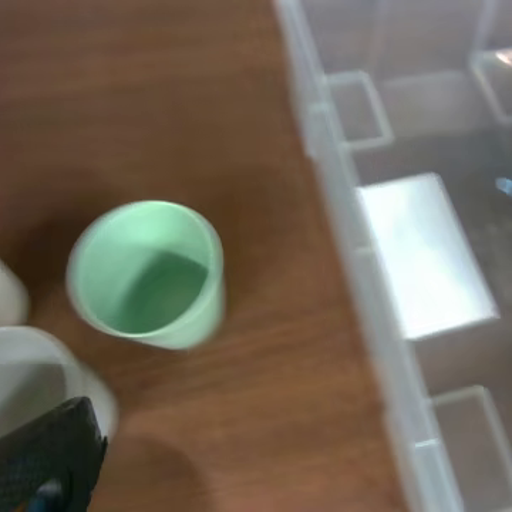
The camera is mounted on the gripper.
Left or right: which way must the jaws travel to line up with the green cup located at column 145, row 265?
left
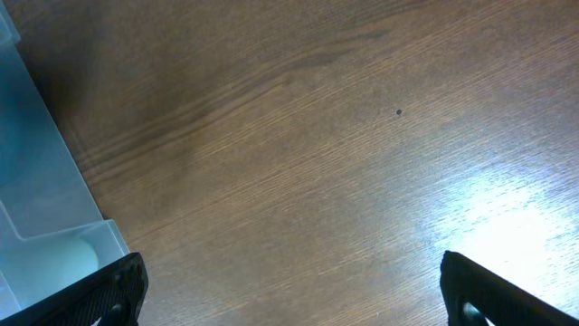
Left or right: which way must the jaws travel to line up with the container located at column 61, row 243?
left
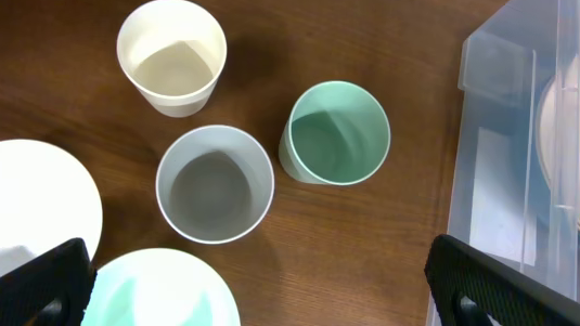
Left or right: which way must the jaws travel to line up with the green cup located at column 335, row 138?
right
